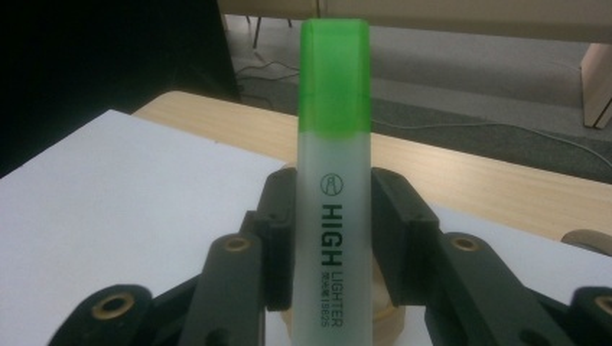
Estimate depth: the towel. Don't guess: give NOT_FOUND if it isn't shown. NOT_FOUND
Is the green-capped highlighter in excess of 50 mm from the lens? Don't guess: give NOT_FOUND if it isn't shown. Yes.
